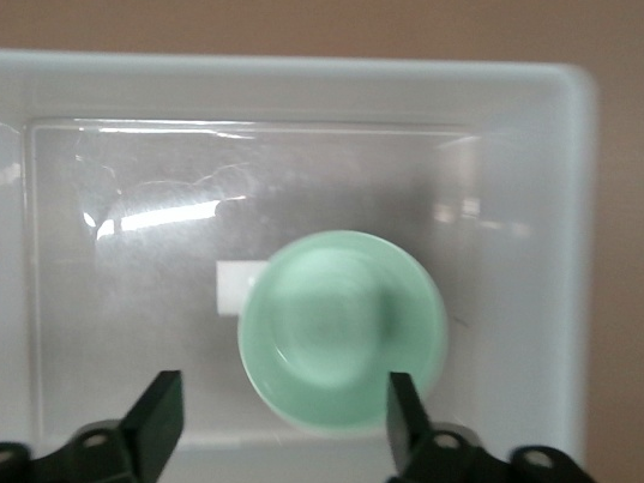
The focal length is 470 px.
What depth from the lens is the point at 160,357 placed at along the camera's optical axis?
310mm

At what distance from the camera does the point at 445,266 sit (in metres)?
0.325

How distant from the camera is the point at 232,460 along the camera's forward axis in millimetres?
319

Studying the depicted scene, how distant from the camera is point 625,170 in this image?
0.333m

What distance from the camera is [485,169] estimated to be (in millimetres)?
311

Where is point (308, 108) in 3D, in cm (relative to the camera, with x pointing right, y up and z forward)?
(-0.8, 8.1, 28.0)

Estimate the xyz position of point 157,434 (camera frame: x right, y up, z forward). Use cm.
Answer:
(-4.7, -5.5, 13.2)

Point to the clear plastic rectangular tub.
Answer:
(287,98)

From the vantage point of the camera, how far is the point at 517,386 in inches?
11.21

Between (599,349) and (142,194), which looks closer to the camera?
(142,194)

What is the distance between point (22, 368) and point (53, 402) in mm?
30

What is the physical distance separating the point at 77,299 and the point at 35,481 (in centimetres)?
21.9

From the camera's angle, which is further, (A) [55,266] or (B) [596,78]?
(B) [596,78]

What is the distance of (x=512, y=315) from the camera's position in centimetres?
28.7

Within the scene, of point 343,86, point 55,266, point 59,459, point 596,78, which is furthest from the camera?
point 596,78

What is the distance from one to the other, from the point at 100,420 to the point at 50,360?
52 mm

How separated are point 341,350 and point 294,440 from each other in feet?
0.233

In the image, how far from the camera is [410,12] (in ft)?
1.018
